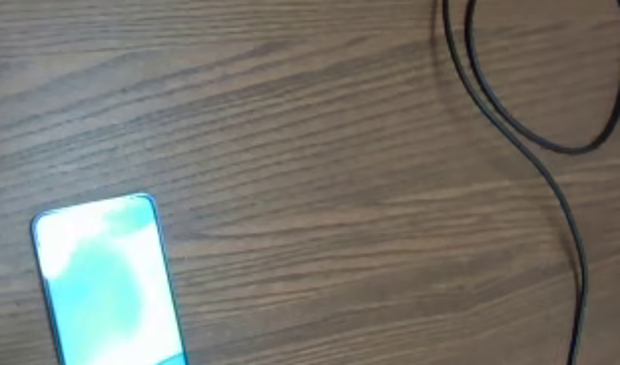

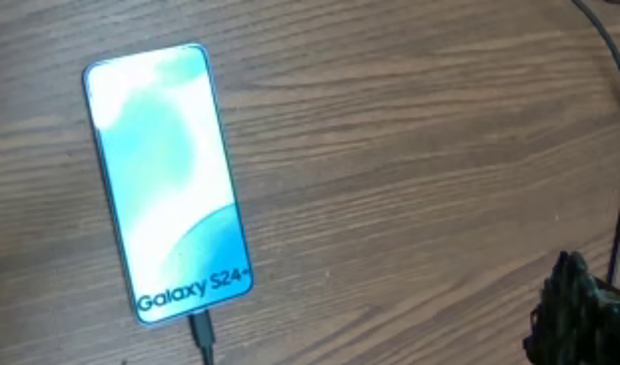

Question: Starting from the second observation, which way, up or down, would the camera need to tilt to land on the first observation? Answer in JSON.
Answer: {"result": "up"}

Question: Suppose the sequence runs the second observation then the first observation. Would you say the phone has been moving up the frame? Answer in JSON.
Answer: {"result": "no"}

